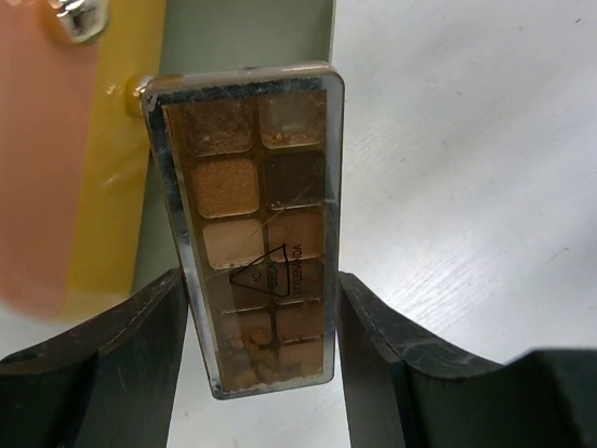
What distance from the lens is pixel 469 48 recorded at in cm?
36.0

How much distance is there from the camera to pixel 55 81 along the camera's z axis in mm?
151

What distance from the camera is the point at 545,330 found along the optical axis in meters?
0.345

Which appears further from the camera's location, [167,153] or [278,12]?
[278,12]

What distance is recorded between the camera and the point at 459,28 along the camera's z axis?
14.22 inches

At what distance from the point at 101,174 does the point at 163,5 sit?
123mm

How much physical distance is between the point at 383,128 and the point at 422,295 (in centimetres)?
13.9

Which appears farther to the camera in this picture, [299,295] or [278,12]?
[278,12]

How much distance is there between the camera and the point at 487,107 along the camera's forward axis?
0.357 metres

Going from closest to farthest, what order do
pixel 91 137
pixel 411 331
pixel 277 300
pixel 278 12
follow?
pixel 411 331 → pixel 277 300 → pixel 91 137 → pixel 278 12

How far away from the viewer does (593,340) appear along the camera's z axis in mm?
346

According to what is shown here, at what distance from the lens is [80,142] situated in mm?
171

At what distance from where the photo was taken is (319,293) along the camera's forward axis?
14.8cm

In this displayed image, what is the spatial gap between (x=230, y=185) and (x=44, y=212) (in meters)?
0.083

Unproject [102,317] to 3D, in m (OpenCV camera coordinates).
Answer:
(-0.046, 0.022, 0.097)

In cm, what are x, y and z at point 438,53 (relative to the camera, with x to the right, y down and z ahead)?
(11.6, -14.1, 35.9)

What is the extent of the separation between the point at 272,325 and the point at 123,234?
4.27 inches

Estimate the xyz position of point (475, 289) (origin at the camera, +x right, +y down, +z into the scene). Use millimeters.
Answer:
(142, 53, 345)

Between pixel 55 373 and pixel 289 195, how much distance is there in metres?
0.079

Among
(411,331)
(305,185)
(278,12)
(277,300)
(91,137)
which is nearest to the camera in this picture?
(411,331)

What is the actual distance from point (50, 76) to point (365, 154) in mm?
248

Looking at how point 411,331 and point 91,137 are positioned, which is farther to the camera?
point 91,137

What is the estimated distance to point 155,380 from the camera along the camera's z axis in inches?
4.06
